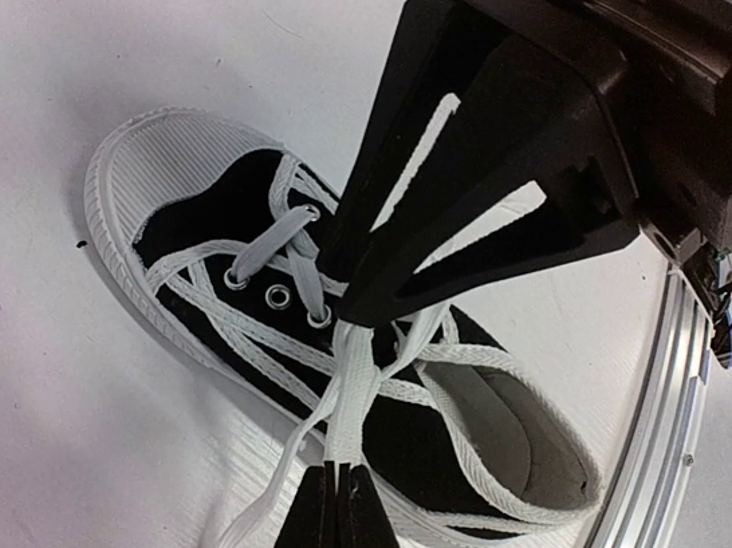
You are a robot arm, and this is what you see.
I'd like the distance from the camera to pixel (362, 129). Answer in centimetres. Close to 26.0 cm.
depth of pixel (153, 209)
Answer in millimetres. I'd estimate 149 mm.
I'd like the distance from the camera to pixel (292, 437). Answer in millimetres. The camera is 161 mm from pixel (292, 437).
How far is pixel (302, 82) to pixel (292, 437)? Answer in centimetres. ~19.6 cm
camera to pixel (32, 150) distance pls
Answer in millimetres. I'd say 167 mm.
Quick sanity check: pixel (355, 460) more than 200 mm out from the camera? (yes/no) no
